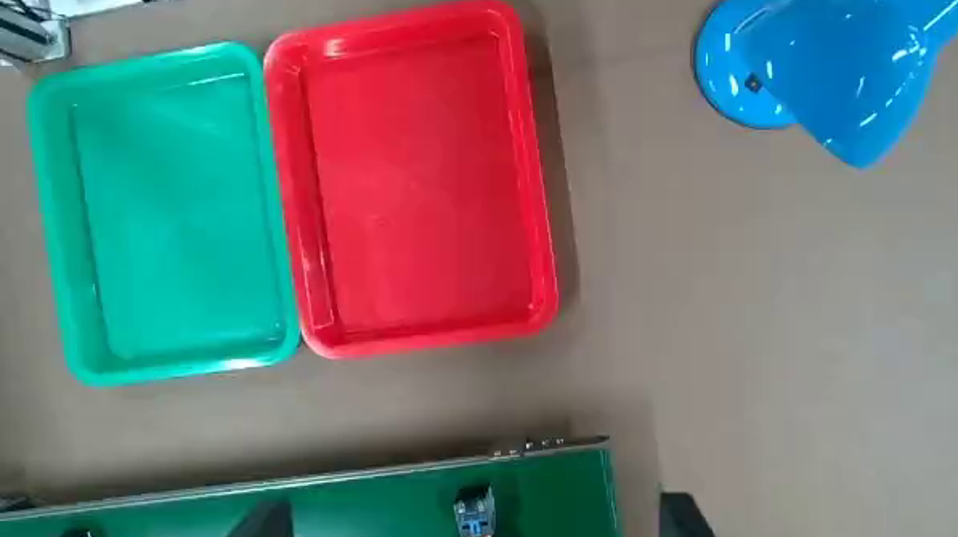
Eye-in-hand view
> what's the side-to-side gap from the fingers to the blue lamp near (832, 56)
16.9 cm to the right
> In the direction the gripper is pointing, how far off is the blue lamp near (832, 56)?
17.7 cm
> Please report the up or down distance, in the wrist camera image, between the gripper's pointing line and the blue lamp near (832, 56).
14.9 cm up
